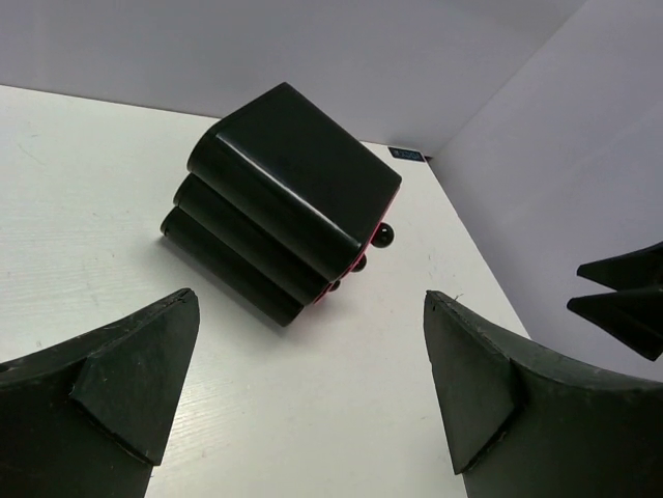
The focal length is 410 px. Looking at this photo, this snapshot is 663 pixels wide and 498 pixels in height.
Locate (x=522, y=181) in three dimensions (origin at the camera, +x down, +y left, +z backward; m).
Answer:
(-0.149, -0.413, -0.839)

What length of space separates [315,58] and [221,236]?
0.366 m

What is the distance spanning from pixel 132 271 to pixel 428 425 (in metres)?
0.432

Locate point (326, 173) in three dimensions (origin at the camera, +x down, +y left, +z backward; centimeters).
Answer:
(-8.4, -0.3, -43.3)

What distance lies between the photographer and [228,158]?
38.7cm

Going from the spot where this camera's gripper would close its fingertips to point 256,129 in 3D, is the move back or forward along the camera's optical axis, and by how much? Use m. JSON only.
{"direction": "forward", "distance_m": 0.265}

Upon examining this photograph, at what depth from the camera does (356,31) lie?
627 millimetres

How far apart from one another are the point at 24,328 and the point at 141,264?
13.1cm

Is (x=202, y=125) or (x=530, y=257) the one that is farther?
(x=530, y=257)

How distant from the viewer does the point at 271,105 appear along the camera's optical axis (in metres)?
0.450

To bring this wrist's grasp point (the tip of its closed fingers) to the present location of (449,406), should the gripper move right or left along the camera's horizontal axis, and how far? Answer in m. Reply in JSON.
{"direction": "right", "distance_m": 0.042}

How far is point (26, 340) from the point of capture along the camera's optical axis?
0.379m

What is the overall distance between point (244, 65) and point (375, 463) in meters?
0.579

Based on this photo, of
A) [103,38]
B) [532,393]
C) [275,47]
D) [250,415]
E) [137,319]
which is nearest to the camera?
[532,393]

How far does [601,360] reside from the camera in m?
0.739

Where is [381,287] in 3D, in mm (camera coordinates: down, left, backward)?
(56, -93, -655)

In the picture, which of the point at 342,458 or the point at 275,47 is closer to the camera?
the point at 342,458

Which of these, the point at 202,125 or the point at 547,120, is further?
the point at 547,120

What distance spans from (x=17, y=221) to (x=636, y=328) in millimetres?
620

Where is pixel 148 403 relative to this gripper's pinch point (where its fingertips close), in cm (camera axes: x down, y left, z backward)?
(2.4, 4.2, 4.1)

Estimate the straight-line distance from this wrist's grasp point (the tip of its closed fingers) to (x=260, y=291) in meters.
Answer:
0.342

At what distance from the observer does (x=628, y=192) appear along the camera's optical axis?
0.695 metres

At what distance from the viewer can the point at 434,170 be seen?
1.016 meters

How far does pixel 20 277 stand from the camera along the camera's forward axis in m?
0.404

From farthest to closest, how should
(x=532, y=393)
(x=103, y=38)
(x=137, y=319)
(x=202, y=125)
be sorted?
(x=202, y=125), (x=103, y=38), (x=137, y=319), (x=532, y=393)

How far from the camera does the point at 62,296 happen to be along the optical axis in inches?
16.34

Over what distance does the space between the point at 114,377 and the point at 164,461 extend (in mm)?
351
